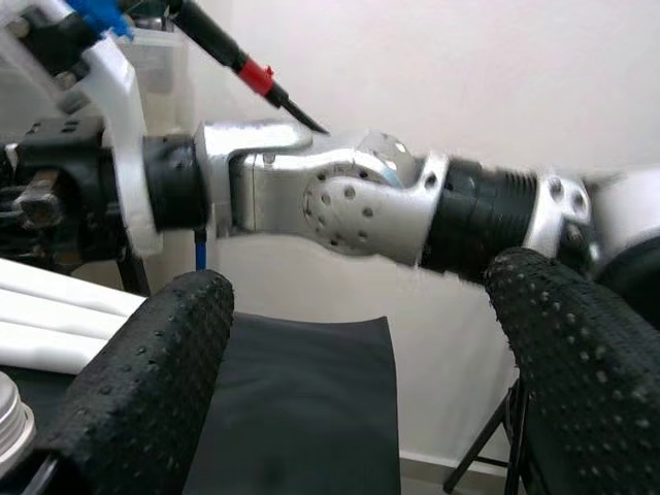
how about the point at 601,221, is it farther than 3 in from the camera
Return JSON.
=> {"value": true}
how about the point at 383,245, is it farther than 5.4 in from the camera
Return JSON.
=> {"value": true}
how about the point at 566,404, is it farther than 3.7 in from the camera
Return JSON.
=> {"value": false}
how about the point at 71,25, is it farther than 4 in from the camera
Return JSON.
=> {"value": true}
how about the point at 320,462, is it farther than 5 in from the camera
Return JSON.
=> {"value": true}
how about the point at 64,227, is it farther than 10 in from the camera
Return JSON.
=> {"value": false}
